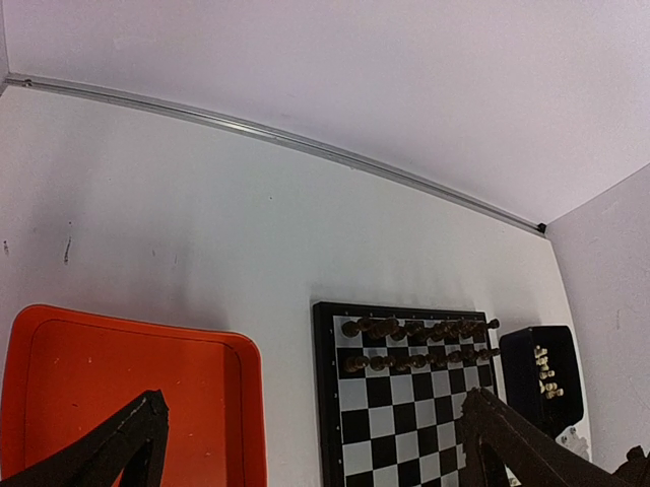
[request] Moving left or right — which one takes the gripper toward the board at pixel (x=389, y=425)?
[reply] right
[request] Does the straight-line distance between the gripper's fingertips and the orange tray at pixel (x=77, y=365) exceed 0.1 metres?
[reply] yes
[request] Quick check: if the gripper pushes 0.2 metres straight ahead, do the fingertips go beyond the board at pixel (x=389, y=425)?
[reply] yes
